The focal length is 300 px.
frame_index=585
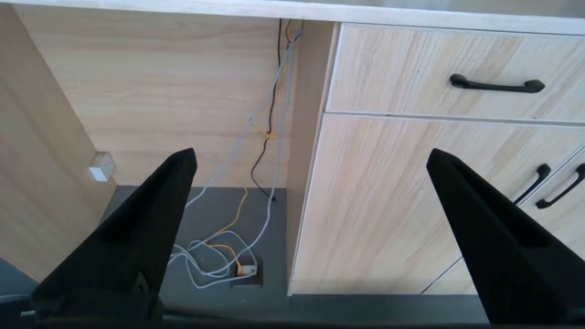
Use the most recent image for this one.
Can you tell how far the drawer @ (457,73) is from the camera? about 38.8 cm
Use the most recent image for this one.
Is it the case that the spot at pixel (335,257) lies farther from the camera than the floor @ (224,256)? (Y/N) N
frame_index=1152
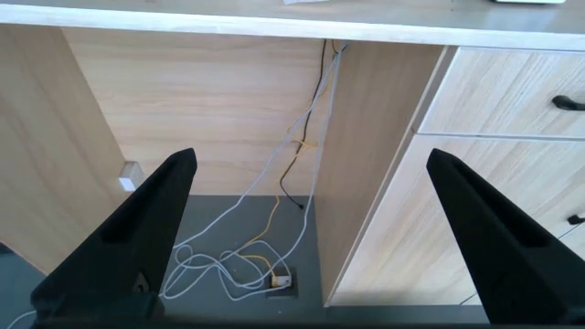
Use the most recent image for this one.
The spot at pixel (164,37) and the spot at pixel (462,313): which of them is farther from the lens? the spot at pixel (462,313)
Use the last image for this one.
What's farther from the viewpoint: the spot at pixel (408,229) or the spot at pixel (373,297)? the spot at pixel (373,297)
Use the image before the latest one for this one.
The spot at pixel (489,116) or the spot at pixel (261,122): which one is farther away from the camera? the spot at pixel (261,122)
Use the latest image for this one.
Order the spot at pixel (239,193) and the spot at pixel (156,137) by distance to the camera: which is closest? the spot at pixel (156,137)
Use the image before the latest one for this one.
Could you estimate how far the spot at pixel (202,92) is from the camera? about 100.8 cm
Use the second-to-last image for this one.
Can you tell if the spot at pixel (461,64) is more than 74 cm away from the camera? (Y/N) N
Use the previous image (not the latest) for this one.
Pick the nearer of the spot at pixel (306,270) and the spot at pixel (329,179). the spot at pixel (329,179)
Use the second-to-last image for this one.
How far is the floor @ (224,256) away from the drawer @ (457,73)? about 101.9 cm
